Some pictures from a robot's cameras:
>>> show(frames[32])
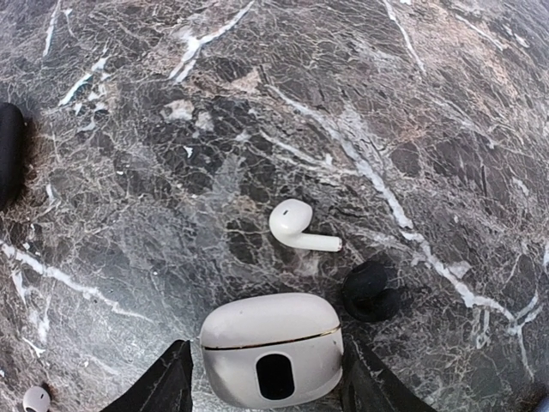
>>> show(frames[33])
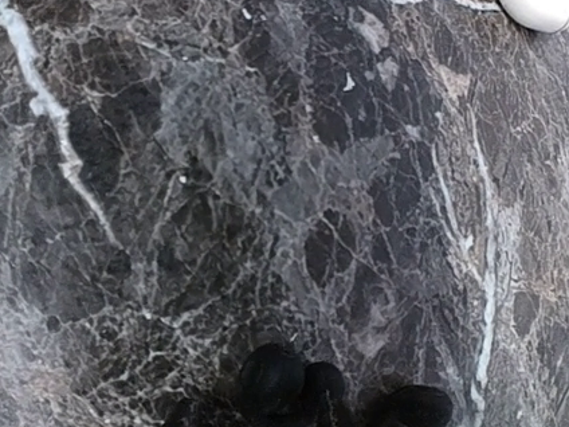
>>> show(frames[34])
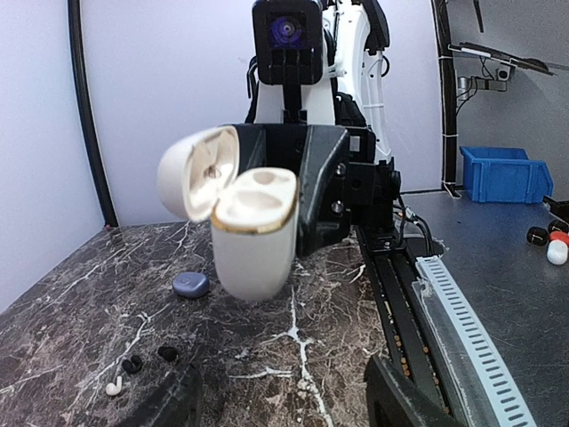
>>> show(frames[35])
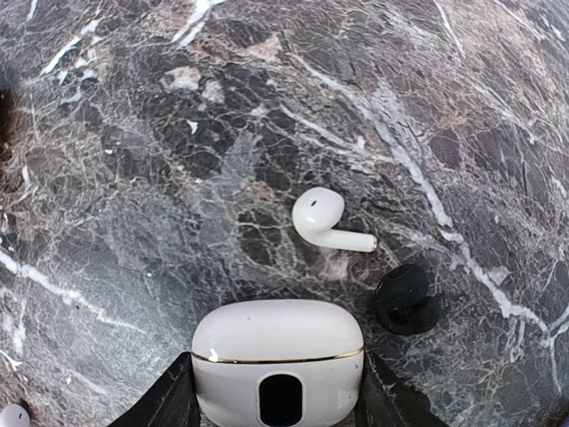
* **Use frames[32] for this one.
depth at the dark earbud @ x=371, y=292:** 10.6 cm
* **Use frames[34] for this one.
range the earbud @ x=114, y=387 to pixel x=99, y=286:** 29.0 cm
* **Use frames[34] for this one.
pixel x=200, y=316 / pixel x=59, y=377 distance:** 22.7 cm
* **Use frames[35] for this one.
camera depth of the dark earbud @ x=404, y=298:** 9.2 cm
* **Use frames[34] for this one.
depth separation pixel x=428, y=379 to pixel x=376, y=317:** 10.6 cm
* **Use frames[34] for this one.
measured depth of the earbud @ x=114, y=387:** 27.6 cm
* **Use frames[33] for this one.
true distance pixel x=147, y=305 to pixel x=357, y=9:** 10.7 cm
